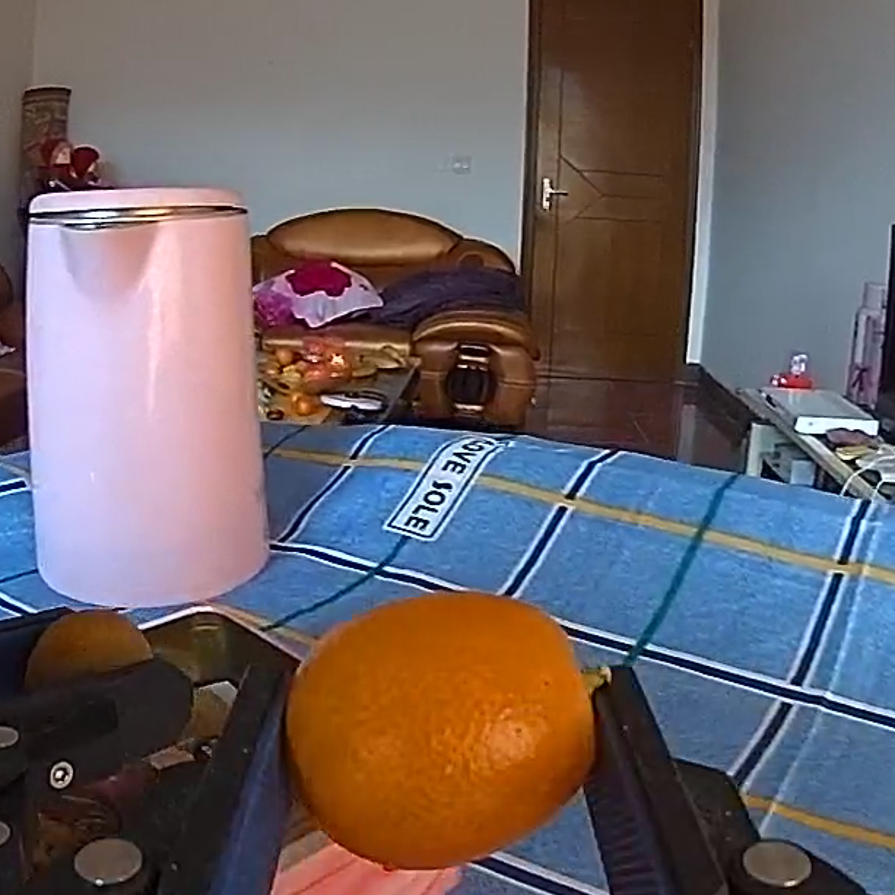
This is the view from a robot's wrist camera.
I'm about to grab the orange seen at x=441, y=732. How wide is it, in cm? 3.7cm, roughly.
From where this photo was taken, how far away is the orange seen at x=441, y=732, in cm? The depth is 9.8cm.
